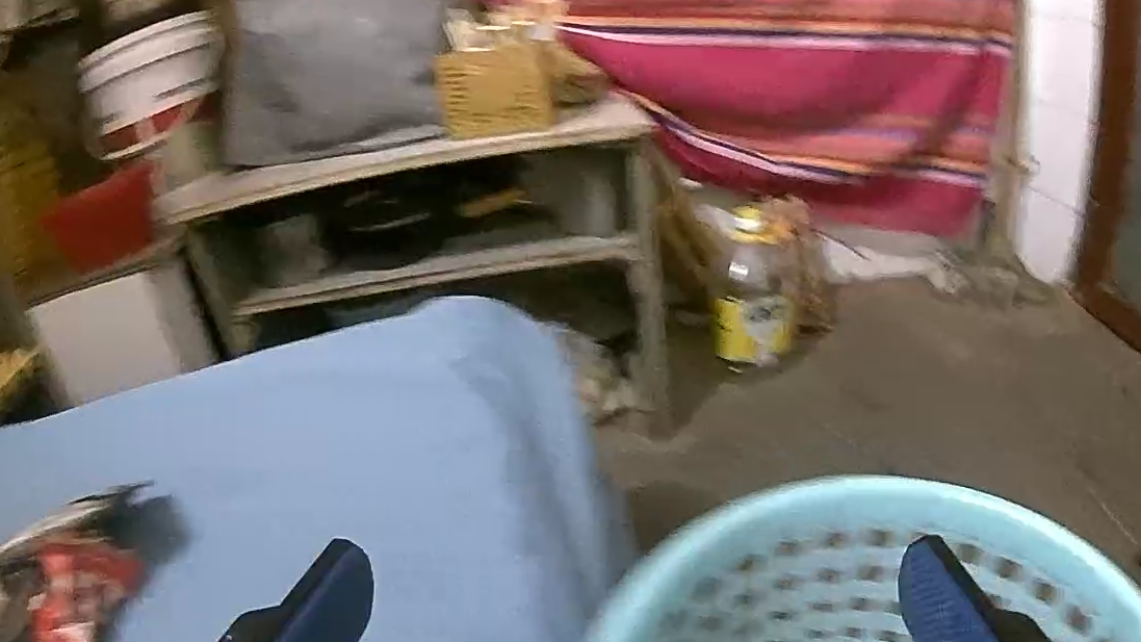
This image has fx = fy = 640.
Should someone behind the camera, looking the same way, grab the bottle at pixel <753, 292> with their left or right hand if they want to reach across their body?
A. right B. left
B
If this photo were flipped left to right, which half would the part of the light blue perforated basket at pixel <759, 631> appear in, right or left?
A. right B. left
B
